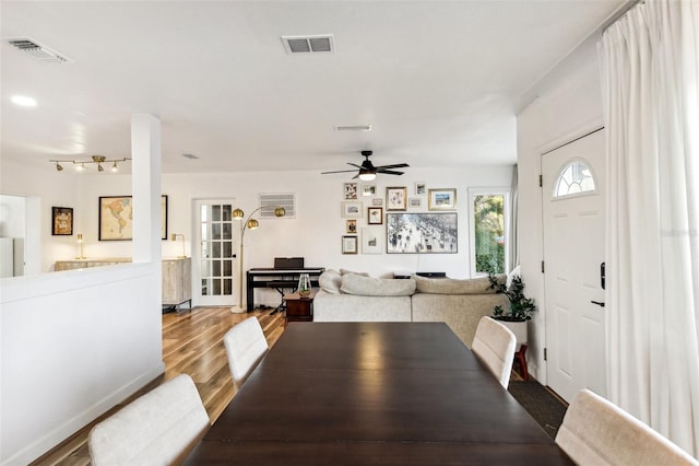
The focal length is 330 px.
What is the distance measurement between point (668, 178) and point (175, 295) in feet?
20.3

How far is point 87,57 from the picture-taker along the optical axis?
2.13m

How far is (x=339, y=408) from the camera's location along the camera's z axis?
3.38 ft

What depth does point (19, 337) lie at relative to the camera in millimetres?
1909

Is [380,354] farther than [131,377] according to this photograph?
No

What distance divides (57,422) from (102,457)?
2.07 metres

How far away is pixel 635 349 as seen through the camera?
163 centimetres

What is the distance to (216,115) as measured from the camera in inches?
126

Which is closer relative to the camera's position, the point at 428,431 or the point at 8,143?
the point at 428,431

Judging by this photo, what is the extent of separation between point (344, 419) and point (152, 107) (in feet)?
10.4

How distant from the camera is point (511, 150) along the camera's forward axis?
4852 mm

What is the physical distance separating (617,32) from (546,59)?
0.51 meters

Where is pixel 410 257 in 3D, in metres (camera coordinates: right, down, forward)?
(1.13, 0.46, 6.13)

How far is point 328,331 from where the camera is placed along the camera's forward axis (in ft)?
6.14

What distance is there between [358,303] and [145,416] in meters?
2.67

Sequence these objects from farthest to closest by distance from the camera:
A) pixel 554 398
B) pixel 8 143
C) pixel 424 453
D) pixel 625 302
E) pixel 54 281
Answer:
pixel 8 143, pixel 554 398, pixel 54 281, pixel 625 302, pixel 424 453

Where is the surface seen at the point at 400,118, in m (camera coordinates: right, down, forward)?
(0.53, -1.19, 3.42)

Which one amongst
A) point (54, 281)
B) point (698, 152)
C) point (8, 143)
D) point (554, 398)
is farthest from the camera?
point (8, 143)

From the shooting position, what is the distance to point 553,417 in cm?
234

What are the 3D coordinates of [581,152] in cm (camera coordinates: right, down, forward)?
(166, -58, 235)

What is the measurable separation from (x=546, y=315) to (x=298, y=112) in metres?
2.91

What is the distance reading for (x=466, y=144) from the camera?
4.50 m
